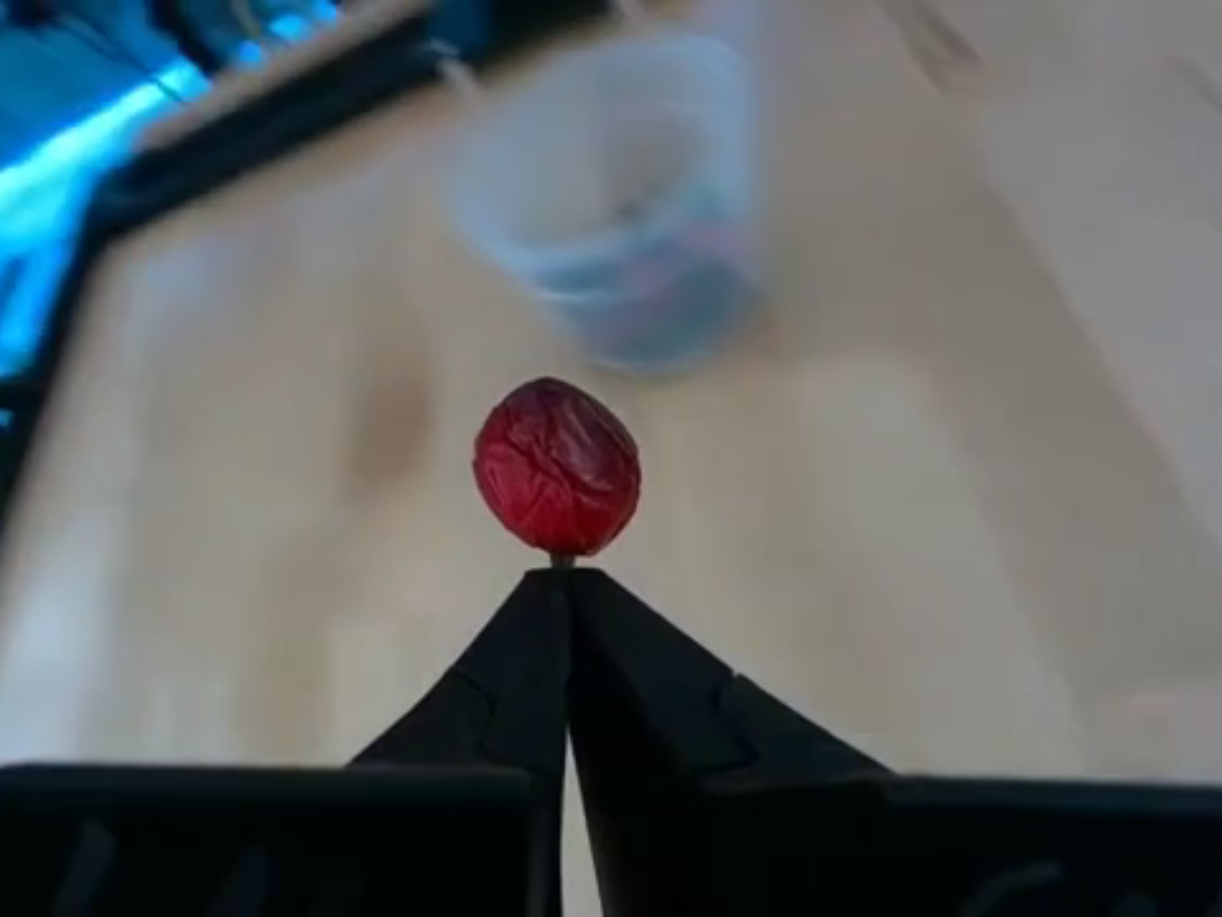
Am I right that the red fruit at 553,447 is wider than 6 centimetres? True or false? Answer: False.
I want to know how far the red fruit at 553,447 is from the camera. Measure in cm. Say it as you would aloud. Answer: Eleven centimetres.
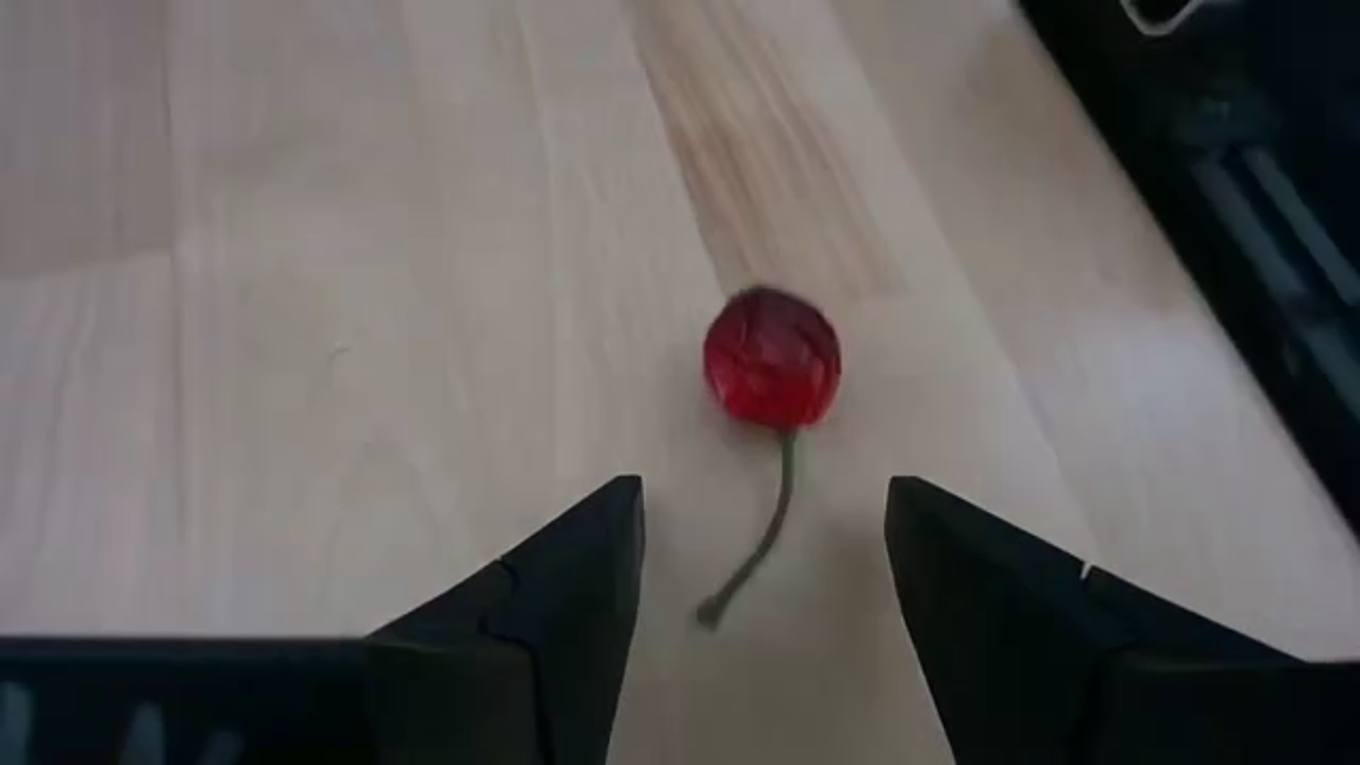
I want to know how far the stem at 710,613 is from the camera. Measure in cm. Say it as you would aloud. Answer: Ten centimetres.
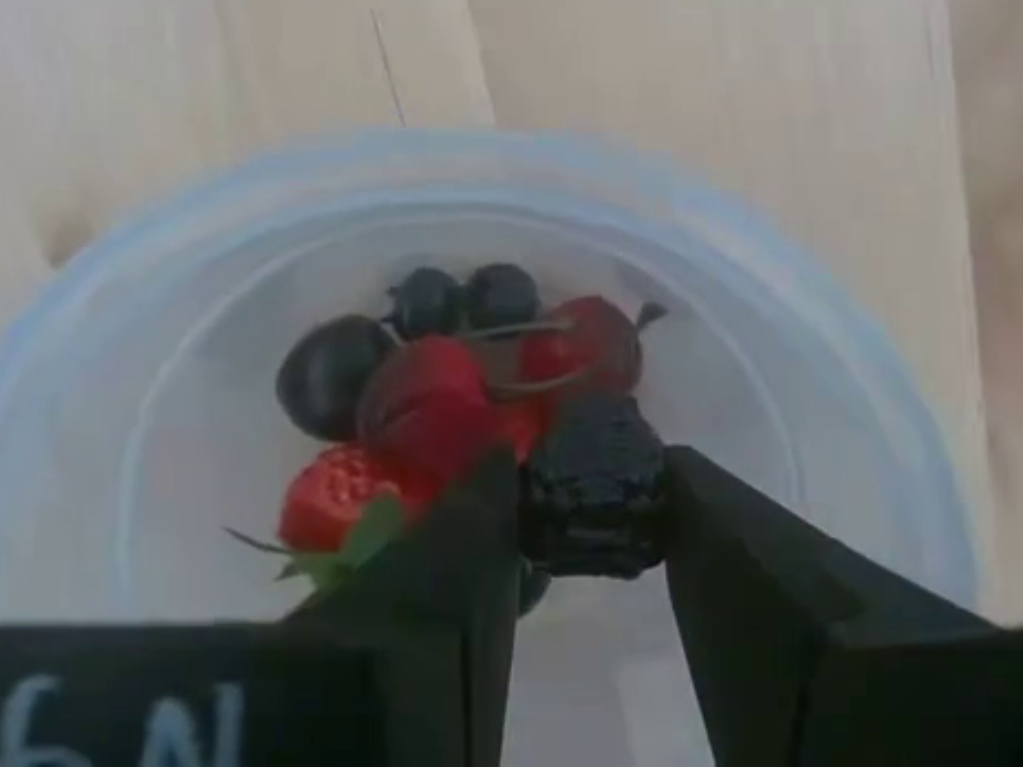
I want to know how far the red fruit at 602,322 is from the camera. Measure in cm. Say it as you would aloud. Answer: Fourteen centimetres.
